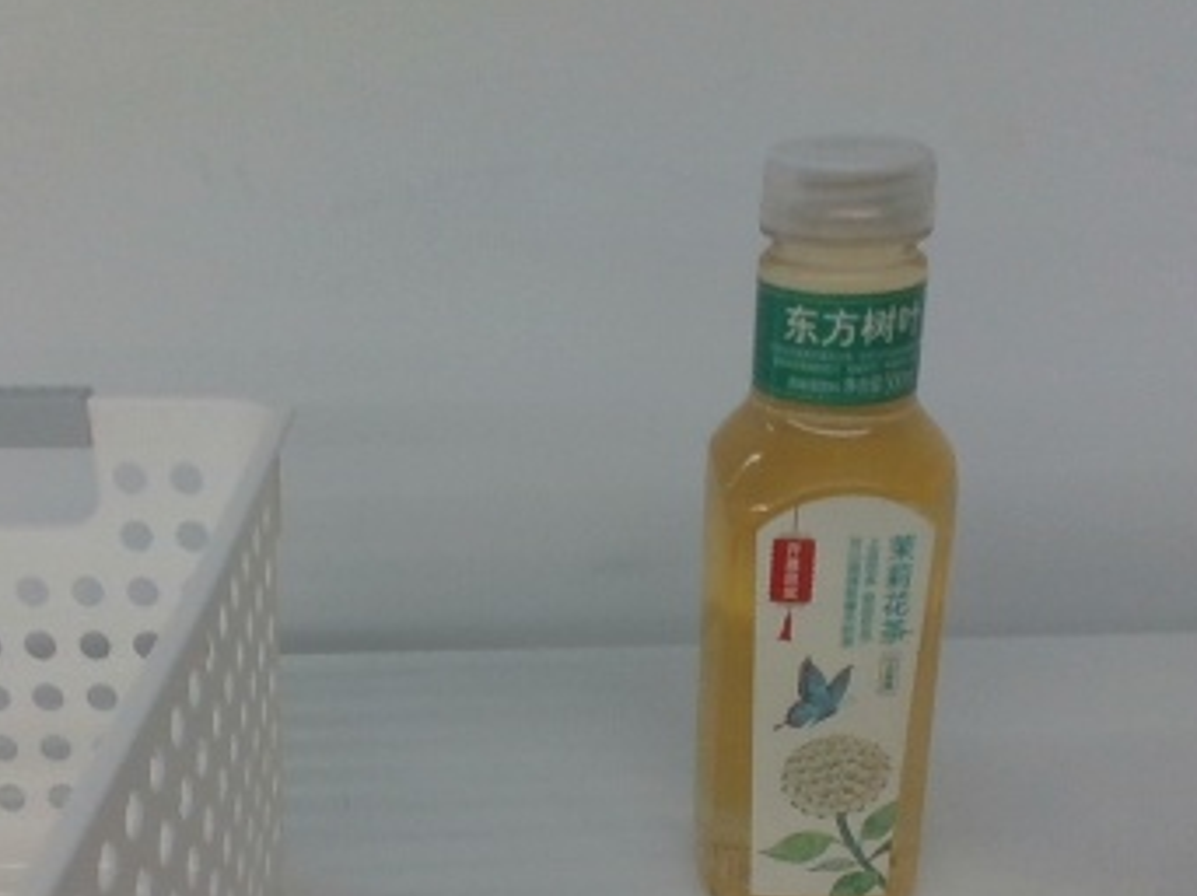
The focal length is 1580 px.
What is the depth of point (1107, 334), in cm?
58.0
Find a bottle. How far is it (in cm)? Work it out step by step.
Pixel: (834, 453)
Endpoints: (704, 524), (949, 532)
Size in the image = sqrt((949 - 704)**2 + (532 - 524)**2) = 245 px
Actual size ~ 5.9 cm
Depth = focal length * actual size / size in the image = 1580 * 5.9 / 245 = 38.0 cm
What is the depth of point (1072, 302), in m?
0.575
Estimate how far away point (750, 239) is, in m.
0.563
